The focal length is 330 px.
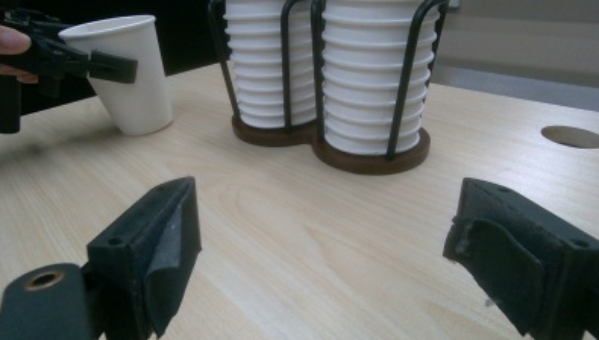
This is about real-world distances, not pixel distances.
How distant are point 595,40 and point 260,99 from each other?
1.49 m

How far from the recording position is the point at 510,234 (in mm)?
74

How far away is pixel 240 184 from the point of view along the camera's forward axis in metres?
0.26

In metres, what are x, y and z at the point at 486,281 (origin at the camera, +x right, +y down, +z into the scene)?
(0.047, 0.028, 0.083)

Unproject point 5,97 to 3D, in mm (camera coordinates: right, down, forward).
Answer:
(-274, -67, 300)

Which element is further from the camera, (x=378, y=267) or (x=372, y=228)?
(x=372, y=228)

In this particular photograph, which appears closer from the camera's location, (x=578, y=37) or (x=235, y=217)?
(x=235, y=217)

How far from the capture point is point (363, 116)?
25.1 cm

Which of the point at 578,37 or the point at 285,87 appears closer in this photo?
the point at 285,87

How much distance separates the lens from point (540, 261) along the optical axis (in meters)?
0.07

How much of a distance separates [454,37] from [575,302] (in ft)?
5.62

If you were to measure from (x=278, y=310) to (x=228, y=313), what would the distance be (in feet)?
0.08

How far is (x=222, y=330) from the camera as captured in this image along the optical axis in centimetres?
15.9

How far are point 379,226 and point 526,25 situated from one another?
5.021ft

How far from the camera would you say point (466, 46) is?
4.927 ft

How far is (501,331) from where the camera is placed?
0.495ft

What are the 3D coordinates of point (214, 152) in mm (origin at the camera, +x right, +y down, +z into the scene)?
(-81, -17, 311)

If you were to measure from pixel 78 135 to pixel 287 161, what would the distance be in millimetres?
247

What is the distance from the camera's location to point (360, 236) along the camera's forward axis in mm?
208

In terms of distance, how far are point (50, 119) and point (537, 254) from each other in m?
0.50

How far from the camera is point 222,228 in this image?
0.22 meters

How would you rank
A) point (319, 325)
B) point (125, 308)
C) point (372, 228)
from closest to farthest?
point (125, 308) < point (319, 325) < point (372, 228)

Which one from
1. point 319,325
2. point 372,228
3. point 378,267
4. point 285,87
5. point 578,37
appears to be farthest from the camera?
point 578,37
